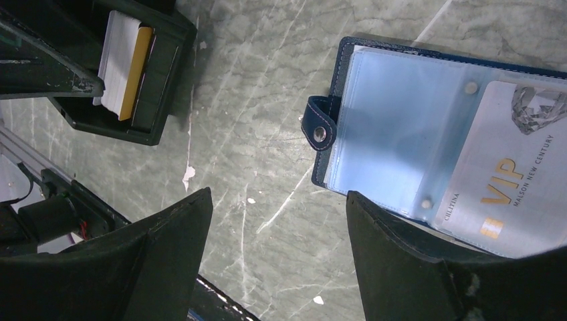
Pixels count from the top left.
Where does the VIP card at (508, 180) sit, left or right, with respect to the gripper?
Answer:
right
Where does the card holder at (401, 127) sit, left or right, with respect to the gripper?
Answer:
right
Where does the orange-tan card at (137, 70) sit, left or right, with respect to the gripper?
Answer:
left
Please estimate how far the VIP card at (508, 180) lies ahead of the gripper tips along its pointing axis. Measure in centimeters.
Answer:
0.5
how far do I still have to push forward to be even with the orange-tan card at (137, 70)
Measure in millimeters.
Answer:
116
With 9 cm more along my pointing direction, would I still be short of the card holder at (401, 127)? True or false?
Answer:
false
